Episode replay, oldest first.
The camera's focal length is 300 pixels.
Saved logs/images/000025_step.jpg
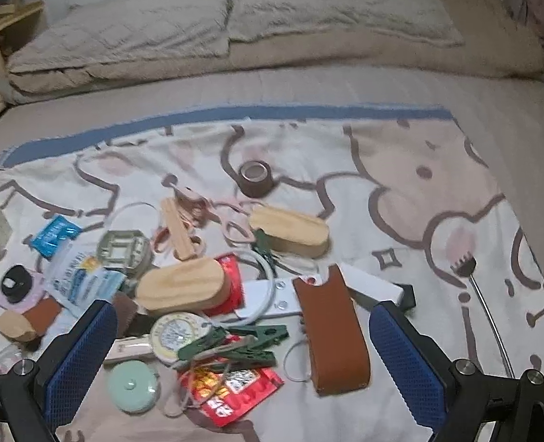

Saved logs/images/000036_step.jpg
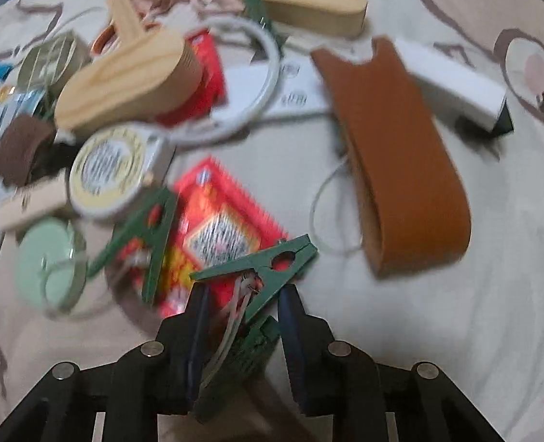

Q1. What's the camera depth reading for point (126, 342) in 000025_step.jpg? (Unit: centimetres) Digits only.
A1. 21.5

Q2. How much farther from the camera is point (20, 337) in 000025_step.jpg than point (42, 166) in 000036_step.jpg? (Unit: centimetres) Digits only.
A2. 6.6

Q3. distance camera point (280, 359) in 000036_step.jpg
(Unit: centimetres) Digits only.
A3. 12.1

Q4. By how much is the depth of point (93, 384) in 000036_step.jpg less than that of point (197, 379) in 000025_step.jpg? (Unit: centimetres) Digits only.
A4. 15.0

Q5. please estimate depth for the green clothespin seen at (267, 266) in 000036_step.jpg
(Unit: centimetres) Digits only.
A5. 11.5

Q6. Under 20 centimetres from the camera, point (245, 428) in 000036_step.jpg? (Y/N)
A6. Y

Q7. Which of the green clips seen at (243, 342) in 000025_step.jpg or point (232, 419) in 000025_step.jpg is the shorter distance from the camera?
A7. point (232, 419) in 000025_step.jpg

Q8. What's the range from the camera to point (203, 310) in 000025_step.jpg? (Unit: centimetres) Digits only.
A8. 24.3

